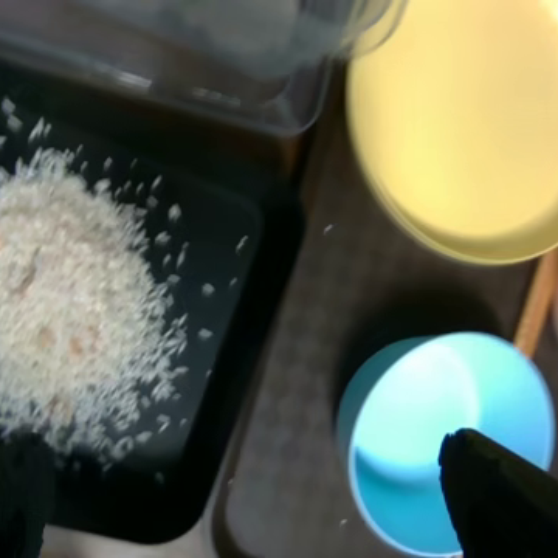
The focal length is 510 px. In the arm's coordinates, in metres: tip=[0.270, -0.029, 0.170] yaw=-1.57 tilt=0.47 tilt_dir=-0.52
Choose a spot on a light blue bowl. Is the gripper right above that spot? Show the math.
Light blue bowl: at (442, 385)
Going straight down, the gripper lands at: (158, 327)
Gap right in the picture ≈ 0.171 m
Gap up in the picture ≈ -0.039 m
Picture right, in the arm's axes = (cos(yaw), sin(yaw)) = (cos(-1.57), sin(-1.57)) = (0.001, -1.000)
Picture up, in the arm's axes = (-sin(yaw), cos(yaw)) = (1.000, 0.001)
Move = gap right × picture right + gap up × picture up = 0.171 × (0.001, -1.000) + (-0.039) × (1.000, 0.001) = (-0.039, -0.171) m
Goal = tip + move = (0.270, -0.029) + (-0.039, -0.171) = (0.231, -0.200) m
Length of the move = √((-0.039)² + (-0.171)²) = 0.175 m
Lined up (within 0.02 m)? 0.175 ≥ 0.02, so no
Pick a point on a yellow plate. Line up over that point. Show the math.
Yellow plate: at (493, 98)
Going straight down, the gripper lands at: (158, 327)
Gap right in the picture ≈ 0.198 m
Gap up in the picture ≈ 0.135 m
Picture right, in the arm's axes = (cos(yaw), sin(yaw)) = (cos(-1.57), sin(-1.57)) = (0.001, -1.000)
Picture up, in the arm's axes = (-sin(yaw), cos(yaw)) = (1.000, 0.001)
Move = gap right × picture right + gap up × picture up = 0.198 × (0.001, -1.000) + 0.135 × (1.000, 0.001) = (0.135, -0.198) m
Goal = tip + move = (0.270, -0.029) + (0.135, -0.198) = (0.405, -0.227) m
Length of the move = √(0.135² + (-0.198)²) = 0.240 m
Lined up before moving (within 0.02 m)? 0.240 ≥ 0.02, so no
